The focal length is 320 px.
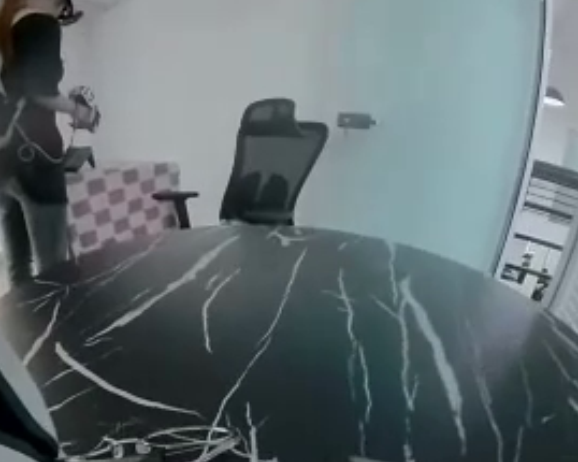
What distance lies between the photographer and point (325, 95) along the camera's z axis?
1.724 m

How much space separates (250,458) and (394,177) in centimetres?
164.3

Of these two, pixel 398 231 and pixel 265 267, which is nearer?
pixel 265 267

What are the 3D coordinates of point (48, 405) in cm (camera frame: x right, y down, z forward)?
(-18.9, 13.0, 18.8)

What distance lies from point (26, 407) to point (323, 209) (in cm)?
177.2

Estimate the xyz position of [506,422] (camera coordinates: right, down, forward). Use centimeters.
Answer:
(18.7, 14.8, 21.6)

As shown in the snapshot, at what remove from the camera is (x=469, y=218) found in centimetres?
154.9

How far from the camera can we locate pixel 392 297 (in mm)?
422

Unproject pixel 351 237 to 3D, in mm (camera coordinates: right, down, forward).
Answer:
(130, 12, 684)

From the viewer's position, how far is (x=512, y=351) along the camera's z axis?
0.317 metres

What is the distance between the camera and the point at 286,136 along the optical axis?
1.543 m

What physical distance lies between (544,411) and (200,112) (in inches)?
88.00

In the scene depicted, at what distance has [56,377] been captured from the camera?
0.723 ft

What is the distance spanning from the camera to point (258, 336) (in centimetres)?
31.4

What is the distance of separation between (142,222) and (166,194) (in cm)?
18.6

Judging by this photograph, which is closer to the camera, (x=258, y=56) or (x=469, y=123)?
(x=469, y=123)

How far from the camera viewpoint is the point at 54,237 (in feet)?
3.465

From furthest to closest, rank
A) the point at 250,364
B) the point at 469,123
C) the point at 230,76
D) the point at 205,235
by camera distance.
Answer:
the point at 230,76 > the point at 469,123 > the point at 205,235 > the point at 250,364

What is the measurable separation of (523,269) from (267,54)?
6.232 ft

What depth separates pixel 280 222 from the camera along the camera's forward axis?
1241 mm

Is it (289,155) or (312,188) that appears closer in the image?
(289,155)

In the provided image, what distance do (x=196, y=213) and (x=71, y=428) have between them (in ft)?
7.079

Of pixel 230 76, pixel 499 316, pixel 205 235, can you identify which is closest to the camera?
pixel 499 316
